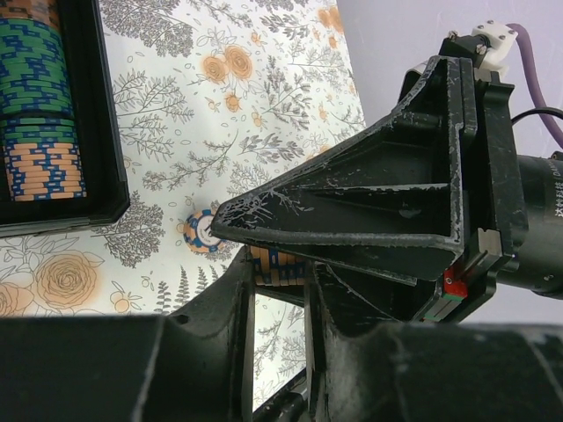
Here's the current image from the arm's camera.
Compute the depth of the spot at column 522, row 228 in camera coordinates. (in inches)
4.2in

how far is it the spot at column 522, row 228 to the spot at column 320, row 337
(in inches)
2.8in

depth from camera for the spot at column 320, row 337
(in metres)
0.098m

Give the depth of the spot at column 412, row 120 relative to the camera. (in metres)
0.133m

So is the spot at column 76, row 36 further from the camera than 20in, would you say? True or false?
false

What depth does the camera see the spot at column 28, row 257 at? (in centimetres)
22.8cm

